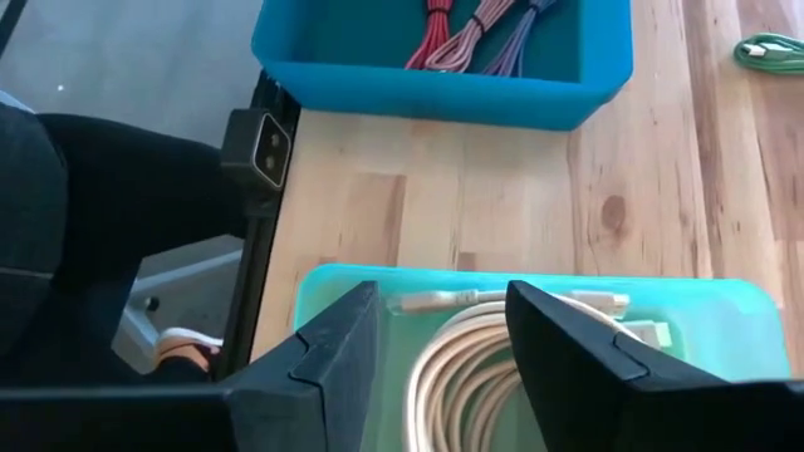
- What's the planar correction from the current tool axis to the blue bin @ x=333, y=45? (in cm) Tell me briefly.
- It's 8.0 cm left and 8.0 cm up.
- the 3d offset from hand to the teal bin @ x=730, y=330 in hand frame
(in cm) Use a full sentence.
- The gripper-frame move from the fingertips to the teal bin @ x=730, y=330 is 18.7 cm right, 9.2 cm down and 11.6 cm forward.
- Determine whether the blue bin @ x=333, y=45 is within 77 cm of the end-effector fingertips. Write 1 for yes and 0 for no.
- 1
